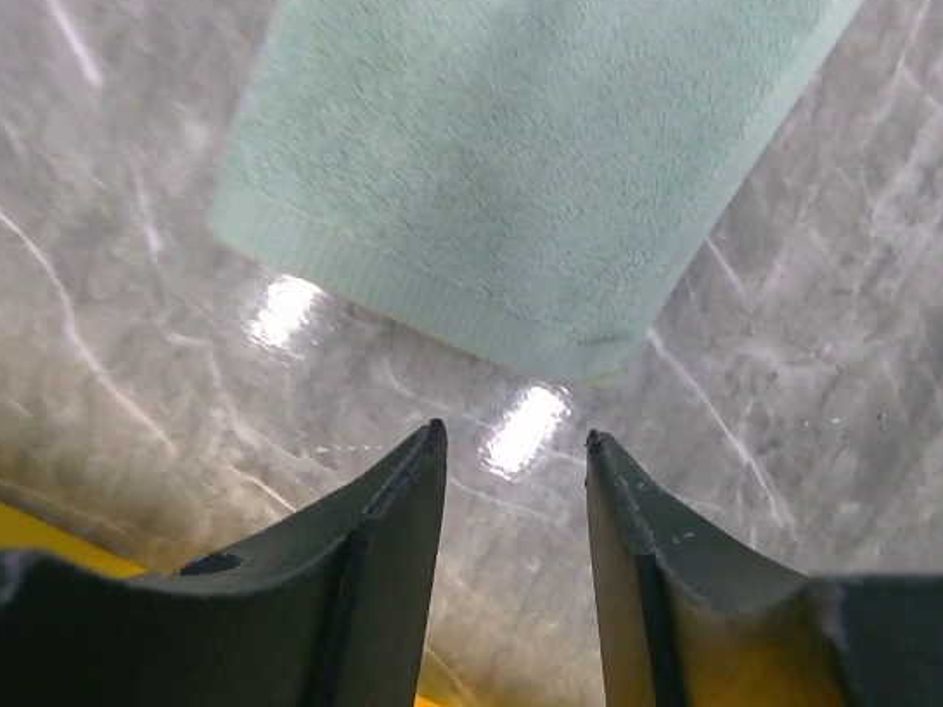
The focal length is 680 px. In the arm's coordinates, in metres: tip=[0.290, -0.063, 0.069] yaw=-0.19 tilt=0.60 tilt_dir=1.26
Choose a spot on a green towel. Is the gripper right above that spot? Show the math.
Green towel: at (493, 144)
Spot straight below the gripper: (508, 367)
Offset right in the image ≈ -0.004 m
Offset up in the image ≈ 0.065 m
Image right, in the arm's axes = (cos(yaw), sin(yaw)) = (cos(-0.19), sin(-0.19)) = (0.982, -0.189)
Image up, in the arm's axes = (-sin(yaw), cos(yaw)) = (0.189, 0.982)
Move = offset right × image right + offset up × image up = -0.004 × (0.982, -0.189) + 0.065 × (0.189, 0.982) = (0.008, 0.065) m
New position = tip + move = (0.290, -0.063) + (0.008, 0.065) = (0.298, 0.002) m
Distance to move = √(0.008² + 0.065²) = 0.065 m
Lined up (within 0.02 m)? 0.065 ≥ 0.02, so no
